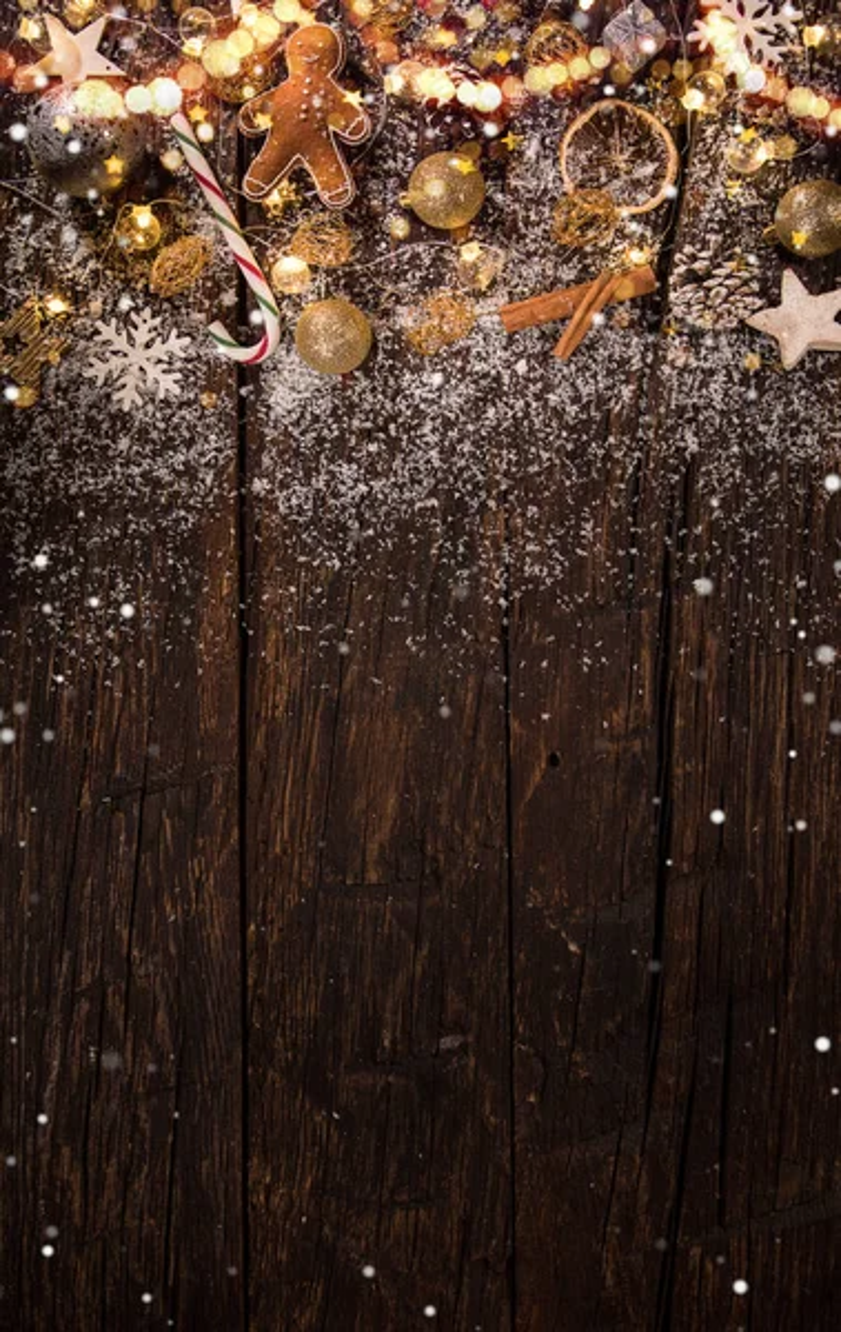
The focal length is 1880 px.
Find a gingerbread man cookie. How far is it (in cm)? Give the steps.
Pixel: (307, 120)
Edge pixels: (320, 23), (322, 203)
Size in pixels = √((322 - 320)² + (203 - 23)²) = 180 px
Physical size ≈ 8.8 cm
Depth = focal length · physical size / size in pixels = 1880 · 8.8 / 180 = 91.9 cm
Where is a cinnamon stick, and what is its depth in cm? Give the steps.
Pixel: (569, 300)
Edge pixels: (500, 318), (655, 278)
Size in pixels = √((655 - 500)² + (318 - 278)²) = 160 px
Physical size ≈ 8.1 cm
Depth = focal length · physical size / size in pixels = 1880 · 8.1 / 160 = 95.2 cm
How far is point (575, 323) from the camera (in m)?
0.95
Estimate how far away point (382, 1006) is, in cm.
98.3
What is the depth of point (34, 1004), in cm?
99.0
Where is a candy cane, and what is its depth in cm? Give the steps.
Pixel: (236, 249)
Edge pixels: (178, 112), (265, 358)
Size in pixels = √((265 - 178)² + (358 - 112)²) = 261 px
Physical size ≈ 13.0 cm
Depth = focal length · physical size / size in pixels = 1880 · 13.0 / 261 = 93.6 cm
